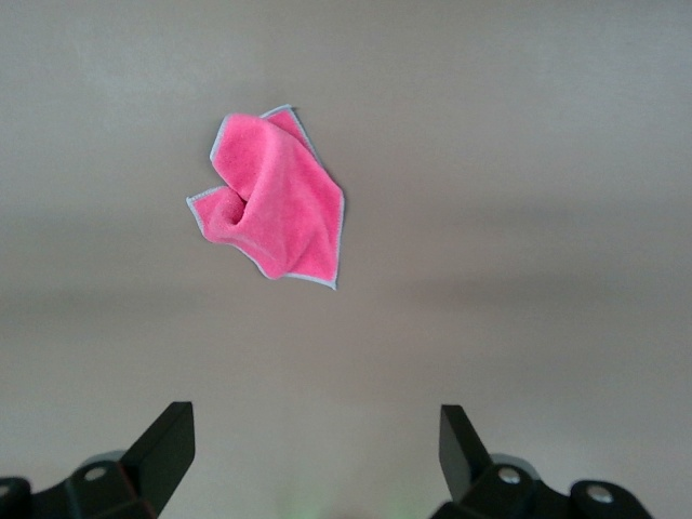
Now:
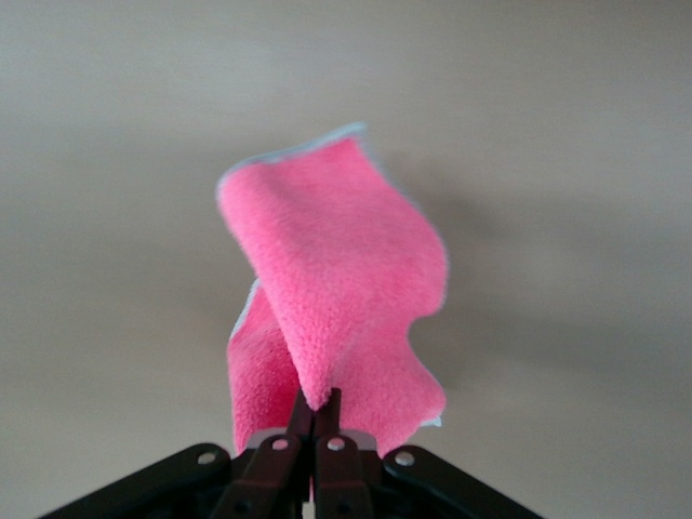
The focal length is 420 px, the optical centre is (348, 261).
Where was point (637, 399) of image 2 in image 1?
[366, 202]
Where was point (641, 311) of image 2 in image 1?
[346, 136]
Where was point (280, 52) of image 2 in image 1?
out of view
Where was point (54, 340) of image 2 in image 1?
out of view
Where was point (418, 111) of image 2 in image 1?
[156, 20]
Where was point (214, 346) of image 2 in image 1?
[64, 235]
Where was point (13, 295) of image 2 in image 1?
out of view
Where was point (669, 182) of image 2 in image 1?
[332, 39]
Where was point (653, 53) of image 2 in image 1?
out of view
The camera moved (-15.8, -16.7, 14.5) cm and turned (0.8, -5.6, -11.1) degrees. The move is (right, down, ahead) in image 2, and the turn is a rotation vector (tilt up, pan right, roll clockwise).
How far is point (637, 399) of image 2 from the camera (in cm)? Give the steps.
Match in image 1: (366, 202)
Lens distortion: small
Corrected for the turn = (366, 202) rotated by (-0.8, 5.6, 11.1) degrees = (418, 216)
Shift in x = 418 - 637 = -219 px
Pixels from centre = 418 - 348 = 70 px
Depth = (focal length * move right - pixels from centre * move ahead) / shift = (420 * (-15.8) - 70 * 14.5) / (-219) = (-6636 - 1015) / (-219) = -7651 / (-219) = 34.9 cm
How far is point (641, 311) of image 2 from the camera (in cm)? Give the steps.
Match in image 1: (346, 136)
Lens distortion: small
Corrected for the turn = (346, 136) rotated by (-0.8, 5.6, 11.1) degrees = (411, 147)
Shift in x = 411 - 641 = -230 px
Pixels from centre = 411 - 348 = 63 px
Depth = (focal length * move right - pixels from centre * move ahead) / shift = (420 * (-15.8) - 63 * 14.5) / (-230) = (-6636 - 913.5) / (-230) = -7549.5 / (-230) = 32.8 cm
